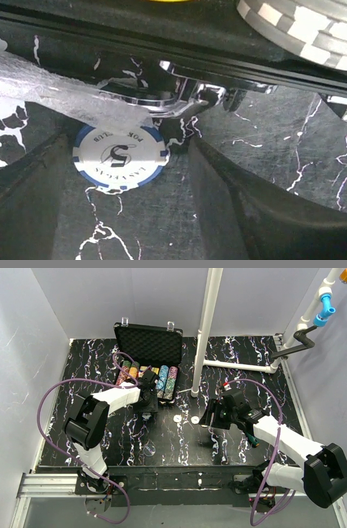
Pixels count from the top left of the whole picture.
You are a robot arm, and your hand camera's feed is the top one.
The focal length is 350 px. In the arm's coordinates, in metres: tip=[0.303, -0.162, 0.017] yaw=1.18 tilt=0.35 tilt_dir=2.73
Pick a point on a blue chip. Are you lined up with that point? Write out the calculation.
Blue chip: pixel (120, 155)
Where the gripper would land: (126, 143)
Error right in the image ≈ -0.002 m
Error up in the image ≈ -0.005 m
Image right, in the arm's axes = (cos(yaw), sin(yaw)) = (cos(1.18), sin(1.18)) = (0.381, 0.925)
Image up, in the arm's axes = (-sin(yaw), cos(yaw)) = (-0.925, 0.381)
Move = error right * image right + error up * image up = -0.002 * (0.381, 0.925) + (-0.005) * (-0.925, 0.381) = (0.004, -0.004) m
Goal = tip + move = (0.303, -0.162) + (0.004, -0.004) = (0.307, -0.166) m
Length of the move = sqrt(0.004^2 + (-0.004)^2) = 0.006 m
Lined up (within 0.02 m)? 0.006 < 0.02, so yes
